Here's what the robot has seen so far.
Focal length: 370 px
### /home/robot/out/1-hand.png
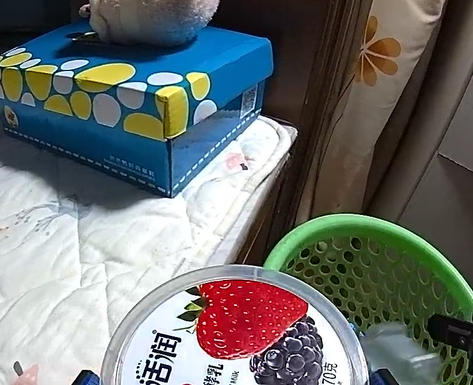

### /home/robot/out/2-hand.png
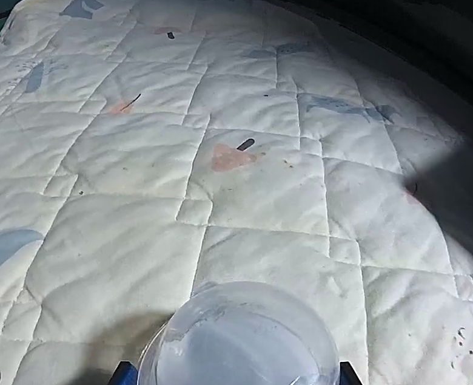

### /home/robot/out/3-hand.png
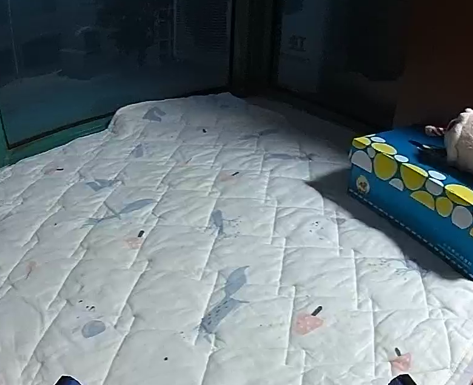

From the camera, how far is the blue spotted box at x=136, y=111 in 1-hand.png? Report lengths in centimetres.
22.6

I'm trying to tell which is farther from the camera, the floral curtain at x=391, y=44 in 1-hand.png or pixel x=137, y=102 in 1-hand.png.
floral curtain at x=391, y=44 in 1-hand.png

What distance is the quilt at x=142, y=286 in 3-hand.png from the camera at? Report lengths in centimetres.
35.1

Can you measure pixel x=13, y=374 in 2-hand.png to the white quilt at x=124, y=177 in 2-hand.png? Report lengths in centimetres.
11.3

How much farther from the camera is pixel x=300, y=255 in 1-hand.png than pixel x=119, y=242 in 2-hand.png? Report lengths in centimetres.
18.9

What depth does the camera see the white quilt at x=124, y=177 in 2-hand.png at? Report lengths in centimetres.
19.3

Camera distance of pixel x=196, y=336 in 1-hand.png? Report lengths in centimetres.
11.5

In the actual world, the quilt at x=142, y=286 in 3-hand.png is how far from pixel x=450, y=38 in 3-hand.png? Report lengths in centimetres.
52.7

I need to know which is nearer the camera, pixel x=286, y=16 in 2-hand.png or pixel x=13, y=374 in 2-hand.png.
pixel x=13, y=374 in 2-hand.png

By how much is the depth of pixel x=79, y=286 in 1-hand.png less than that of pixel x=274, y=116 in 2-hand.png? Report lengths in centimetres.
4.6

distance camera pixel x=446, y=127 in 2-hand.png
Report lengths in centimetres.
30.4

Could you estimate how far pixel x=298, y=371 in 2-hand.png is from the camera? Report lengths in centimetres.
10.3

